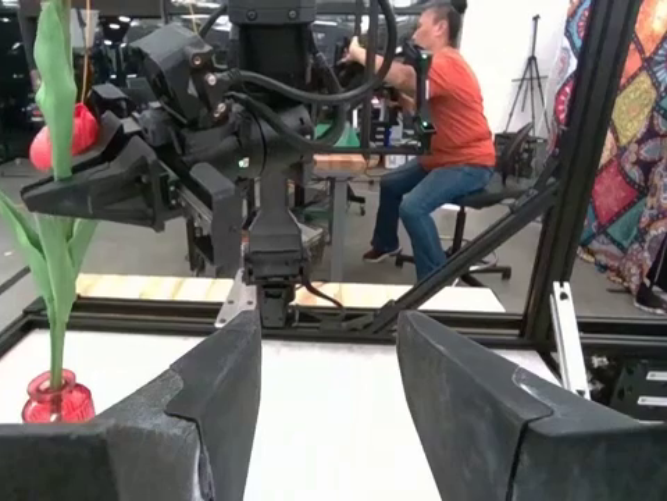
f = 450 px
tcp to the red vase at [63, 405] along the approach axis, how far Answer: About 19.0 centimeters.
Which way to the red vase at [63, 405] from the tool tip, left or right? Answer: Left.
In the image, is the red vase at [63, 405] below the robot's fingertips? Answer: Yes.
